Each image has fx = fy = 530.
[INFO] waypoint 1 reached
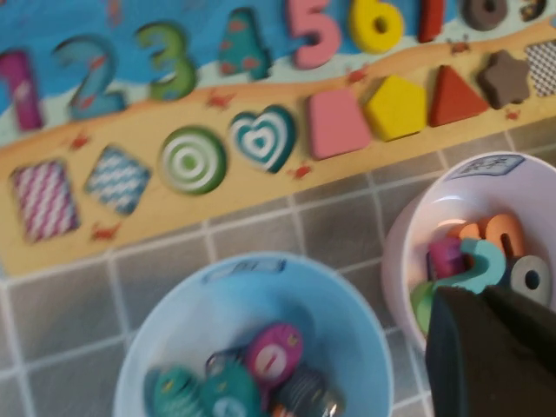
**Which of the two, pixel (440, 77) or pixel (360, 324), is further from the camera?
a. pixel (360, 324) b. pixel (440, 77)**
b.

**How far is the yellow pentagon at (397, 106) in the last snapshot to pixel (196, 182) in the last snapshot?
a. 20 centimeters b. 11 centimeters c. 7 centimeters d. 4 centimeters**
b.

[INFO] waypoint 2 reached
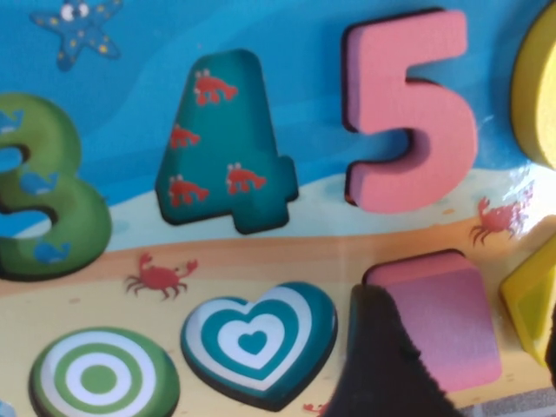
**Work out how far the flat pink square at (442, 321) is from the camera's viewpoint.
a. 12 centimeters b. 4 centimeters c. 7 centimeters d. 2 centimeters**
a.

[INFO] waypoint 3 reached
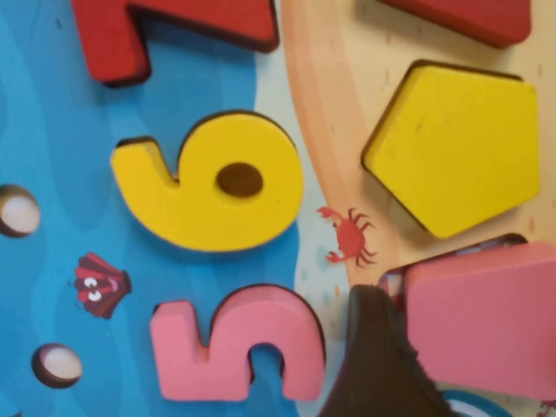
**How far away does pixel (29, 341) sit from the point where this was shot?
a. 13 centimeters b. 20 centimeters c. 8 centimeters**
a.

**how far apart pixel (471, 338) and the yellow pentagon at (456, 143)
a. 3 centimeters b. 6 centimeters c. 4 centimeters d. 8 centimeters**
c.

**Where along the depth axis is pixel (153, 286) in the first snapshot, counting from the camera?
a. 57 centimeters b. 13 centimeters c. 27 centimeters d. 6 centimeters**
c.

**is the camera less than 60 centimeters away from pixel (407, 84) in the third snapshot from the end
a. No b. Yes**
b.

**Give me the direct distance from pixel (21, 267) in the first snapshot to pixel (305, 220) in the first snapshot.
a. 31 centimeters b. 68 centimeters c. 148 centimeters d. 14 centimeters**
d.

